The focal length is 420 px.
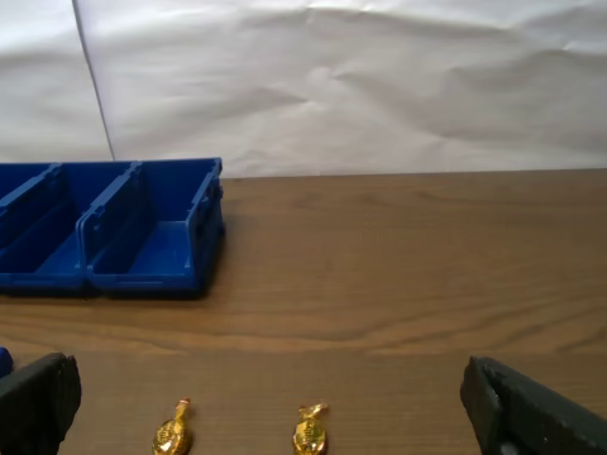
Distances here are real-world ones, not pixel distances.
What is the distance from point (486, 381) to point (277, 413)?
212 mm

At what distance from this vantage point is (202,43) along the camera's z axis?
20.00 inches

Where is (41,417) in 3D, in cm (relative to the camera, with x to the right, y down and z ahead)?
(-5.1, 3.7, 7.7)

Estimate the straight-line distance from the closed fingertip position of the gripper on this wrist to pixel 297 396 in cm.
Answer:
20.7

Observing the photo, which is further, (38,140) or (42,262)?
(38,140)

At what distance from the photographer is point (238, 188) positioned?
58.5 centimetres

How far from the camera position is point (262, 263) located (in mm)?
426

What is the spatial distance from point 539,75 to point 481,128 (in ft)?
0.293

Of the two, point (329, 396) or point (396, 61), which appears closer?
point (329, 396)

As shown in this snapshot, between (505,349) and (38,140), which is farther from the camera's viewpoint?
(38,140)

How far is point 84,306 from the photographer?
369mm

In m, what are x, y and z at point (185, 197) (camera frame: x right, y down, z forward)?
(-0.140, -0.035, 0.481)

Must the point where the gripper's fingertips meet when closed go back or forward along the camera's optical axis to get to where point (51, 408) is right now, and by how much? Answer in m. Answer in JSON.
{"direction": "back", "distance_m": 0.019}

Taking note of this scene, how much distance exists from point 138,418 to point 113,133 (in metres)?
0.425

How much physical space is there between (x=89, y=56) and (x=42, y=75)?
0.073 meters

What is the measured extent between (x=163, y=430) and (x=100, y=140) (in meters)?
0.453

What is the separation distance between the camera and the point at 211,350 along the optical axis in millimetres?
323

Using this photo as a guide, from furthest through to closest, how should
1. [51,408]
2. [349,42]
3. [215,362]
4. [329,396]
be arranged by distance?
1. [349,42]
2. [215,362]
3. [329,396]
4. [51,408]

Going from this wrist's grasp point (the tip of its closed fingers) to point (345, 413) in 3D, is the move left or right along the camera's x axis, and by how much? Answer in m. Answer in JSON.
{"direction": "right", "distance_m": 0.034}

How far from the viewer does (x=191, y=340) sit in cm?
33.3

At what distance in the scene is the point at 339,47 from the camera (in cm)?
51.4

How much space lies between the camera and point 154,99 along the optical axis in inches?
21.32

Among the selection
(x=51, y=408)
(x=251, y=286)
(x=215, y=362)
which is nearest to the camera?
(x=51, y=408)

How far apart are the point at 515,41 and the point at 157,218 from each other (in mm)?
485

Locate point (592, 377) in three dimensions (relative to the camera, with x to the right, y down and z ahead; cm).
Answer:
(20.3, 10.6, 30.4)

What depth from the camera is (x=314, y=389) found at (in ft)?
0.959

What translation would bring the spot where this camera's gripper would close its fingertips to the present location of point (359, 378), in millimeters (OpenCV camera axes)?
(47, 77, 201)
